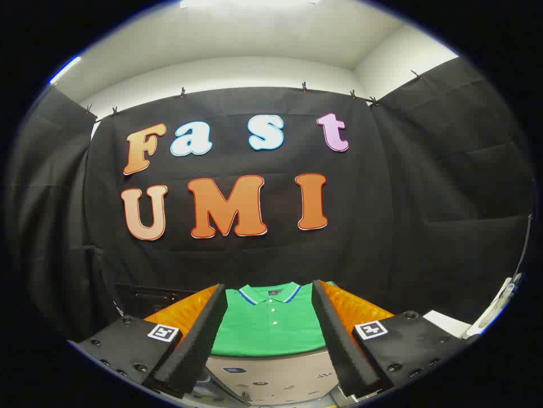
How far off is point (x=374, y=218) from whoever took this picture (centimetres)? ~97.7 centimetres.
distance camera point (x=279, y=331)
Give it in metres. ~0.304 metres.
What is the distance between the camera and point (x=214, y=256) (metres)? ~0.848 metres.
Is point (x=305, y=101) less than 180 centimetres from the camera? Yes.
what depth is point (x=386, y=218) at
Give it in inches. ~39.0 inches.
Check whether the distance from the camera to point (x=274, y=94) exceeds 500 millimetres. Yes.
